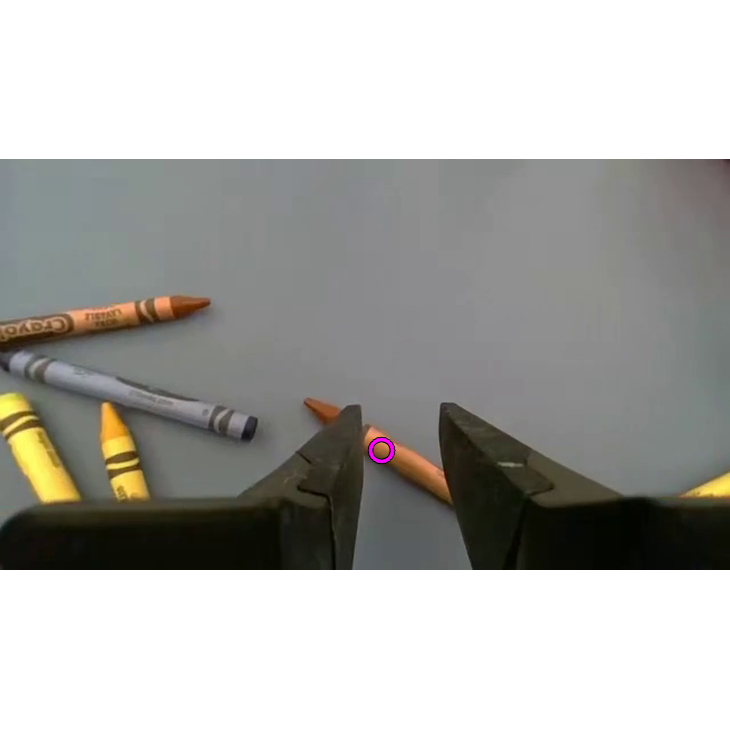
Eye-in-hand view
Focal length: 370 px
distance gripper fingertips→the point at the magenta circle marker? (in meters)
0.022 metres
